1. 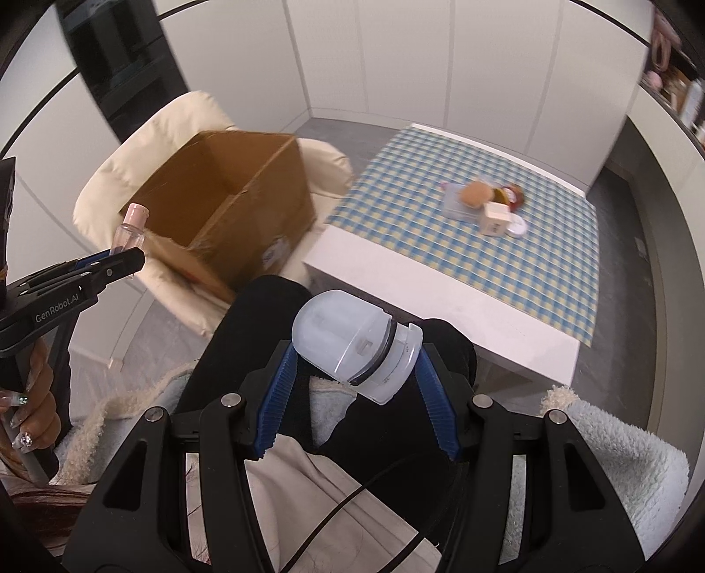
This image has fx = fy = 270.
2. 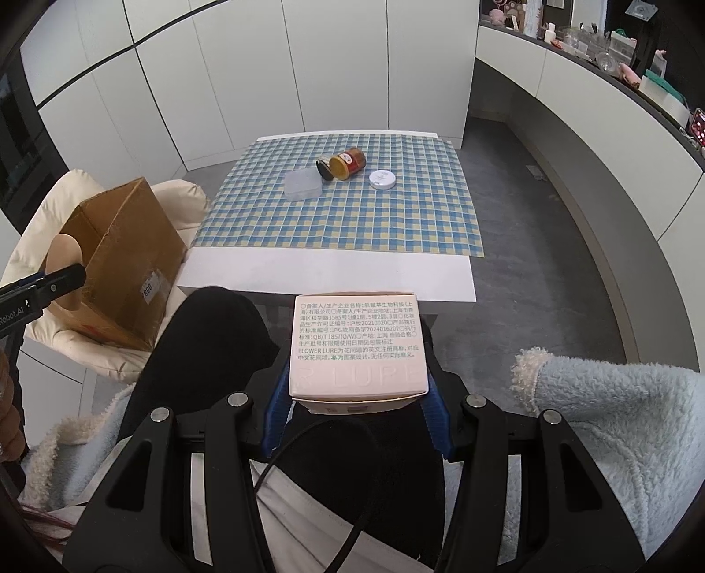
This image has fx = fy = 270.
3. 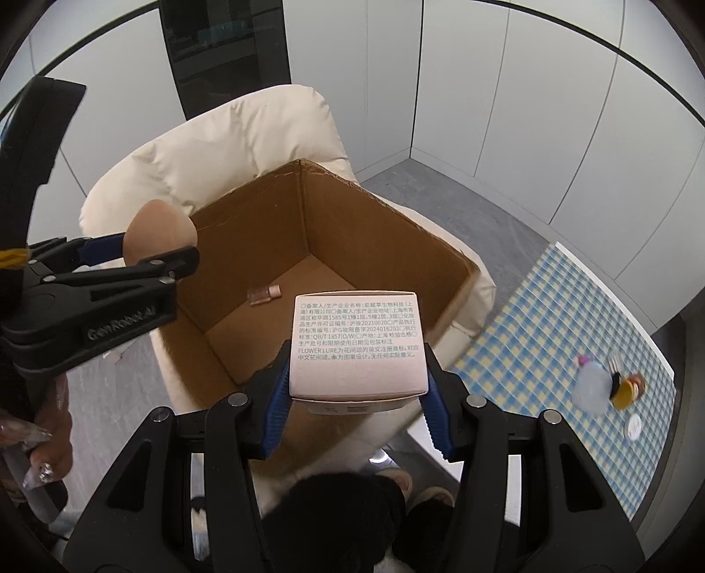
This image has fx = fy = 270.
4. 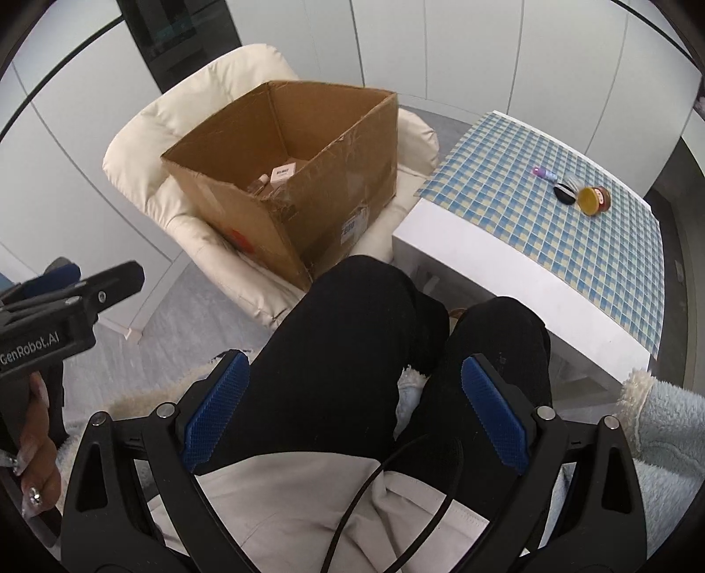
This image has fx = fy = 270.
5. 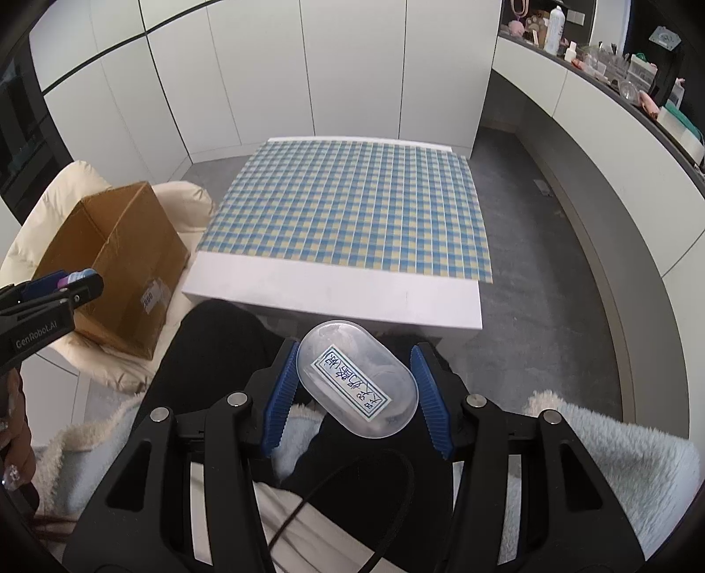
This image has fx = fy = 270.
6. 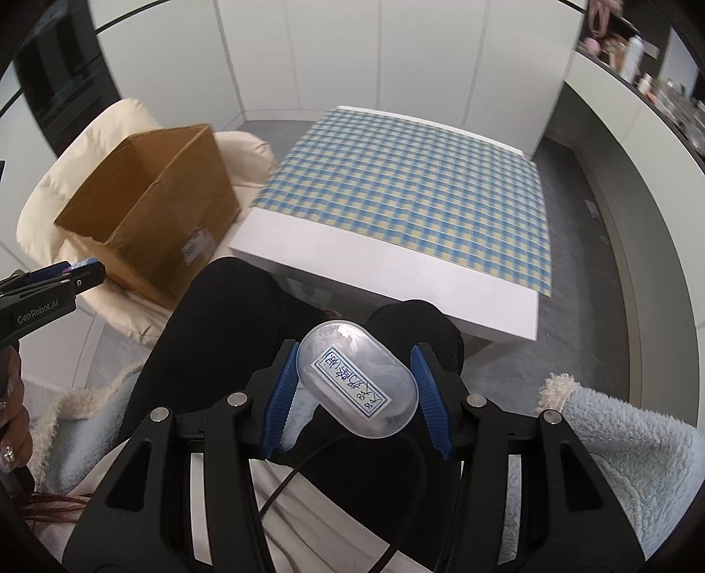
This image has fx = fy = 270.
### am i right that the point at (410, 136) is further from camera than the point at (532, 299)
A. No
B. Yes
B

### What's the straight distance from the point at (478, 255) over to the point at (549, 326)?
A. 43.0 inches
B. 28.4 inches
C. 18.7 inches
B

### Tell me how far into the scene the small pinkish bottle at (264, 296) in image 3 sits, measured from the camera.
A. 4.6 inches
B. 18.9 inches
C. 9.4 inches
B

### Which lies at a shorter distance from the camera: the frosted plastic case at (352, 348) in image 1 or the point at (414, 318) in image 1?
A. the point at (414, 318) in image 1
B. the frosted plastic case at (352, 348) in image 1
B

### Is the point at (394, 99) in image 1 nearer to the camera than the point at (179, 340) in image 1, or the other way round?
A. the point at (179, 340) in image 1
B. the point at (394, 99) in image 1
A

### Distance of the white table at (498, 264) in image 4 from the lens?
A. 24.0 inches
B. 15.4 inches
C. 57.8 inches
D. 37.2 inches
B

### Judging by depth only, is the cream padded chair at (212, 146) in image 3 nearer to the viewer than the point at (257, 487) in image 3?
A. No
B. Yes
A

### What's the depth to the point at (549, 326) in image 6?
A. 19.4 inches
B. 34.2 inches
B

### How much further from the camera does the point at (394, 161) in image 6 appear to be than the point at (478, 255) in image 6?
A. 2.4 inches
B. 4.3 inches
B

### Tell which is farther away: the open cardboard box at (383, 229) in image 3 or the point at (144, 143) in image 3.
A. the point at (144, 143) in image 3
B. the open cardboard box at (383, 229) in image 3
A

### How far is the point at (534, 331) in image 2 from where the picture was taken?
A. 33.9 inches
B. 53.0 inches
A

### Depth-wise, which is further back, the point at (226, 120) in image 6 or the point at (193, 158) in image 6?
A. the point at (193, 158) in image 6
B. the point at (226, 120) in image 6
B

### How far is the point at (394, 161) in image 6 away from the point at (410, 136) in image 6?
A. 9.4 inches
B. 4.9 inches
B

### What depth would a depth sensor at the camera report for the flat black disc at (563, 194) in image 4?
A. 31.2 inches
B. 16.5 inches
B

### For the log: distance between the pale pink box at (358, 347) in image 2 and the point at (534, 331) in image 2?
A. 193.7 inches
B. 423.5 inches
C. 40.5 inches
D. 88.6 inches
C

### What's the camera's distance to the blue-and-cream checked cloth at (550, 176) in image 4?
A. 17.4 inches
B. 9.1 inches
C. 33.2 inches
A

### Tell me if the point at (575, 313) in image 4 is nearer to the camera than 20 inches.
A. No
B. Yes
B

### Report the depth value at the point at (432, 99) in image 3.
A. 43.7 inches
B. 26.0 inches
A

